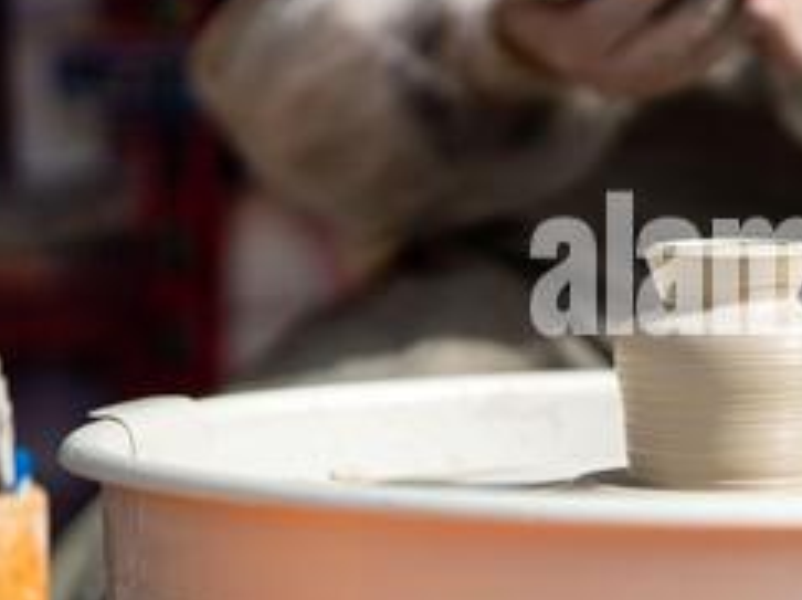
Q: Is the surface at (753, 154) or is the potter's wheel at (730, 595) the farther one from the camera? Tell me briefly.
A: The surface at (753, 154) is deeper.
Q: Report the depth value at the clay pot. Tell me briefly.
A: It's about 1.80 metres away.
Q: Tell me the distance from the viewpoint to the surface at (422, 147). Tell me briefly.
A: It's about 2.66 metres away.
